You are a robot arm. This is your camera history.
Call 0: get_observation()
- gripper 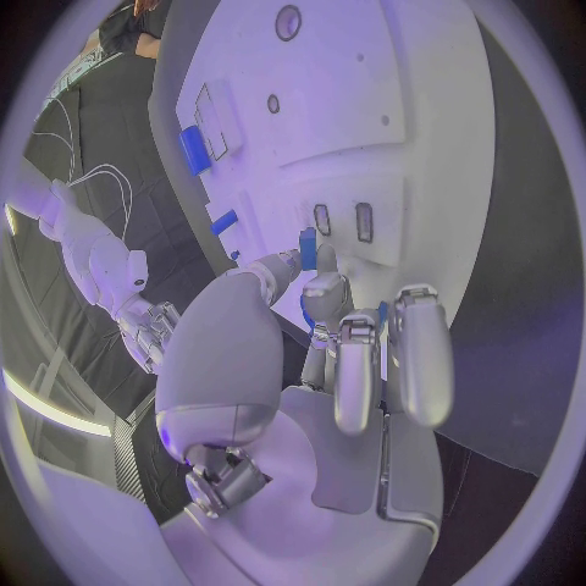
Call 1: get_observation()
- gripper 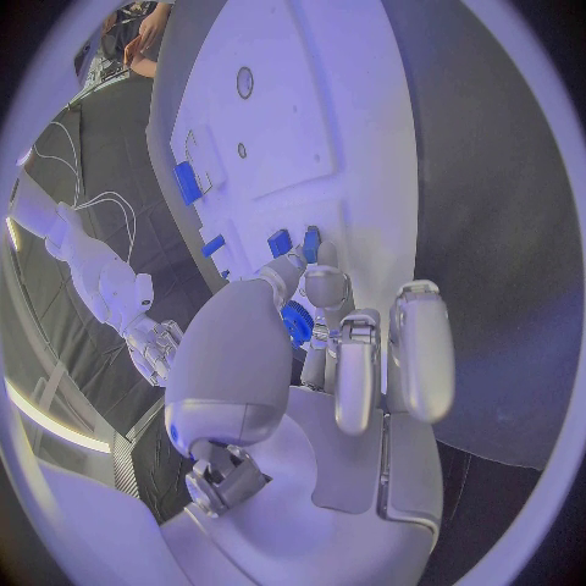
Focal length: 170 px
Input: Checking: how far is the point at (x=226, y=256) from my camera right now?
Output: 273 mm
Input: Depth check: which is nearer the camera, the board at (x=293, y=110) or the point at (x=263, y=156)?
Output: the board at (x=293, y=110)
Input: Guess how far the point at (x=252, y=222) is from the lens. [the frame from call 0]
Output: 204 mm
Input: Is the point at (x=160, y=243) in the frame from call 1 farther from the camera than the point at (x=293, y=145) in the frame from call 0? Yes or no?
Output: yes
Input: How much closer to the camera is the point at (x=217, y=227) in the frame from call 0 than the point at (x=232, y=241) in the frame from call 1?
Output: 35 mm
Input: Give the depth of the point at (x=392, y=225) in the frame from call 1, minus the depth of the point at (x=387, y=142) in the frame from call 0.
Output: 26 mm
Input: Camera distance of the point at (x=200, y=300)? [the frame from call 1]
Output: 1147 mm
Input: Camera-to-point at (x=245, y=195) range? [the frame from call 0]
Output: 187 mm
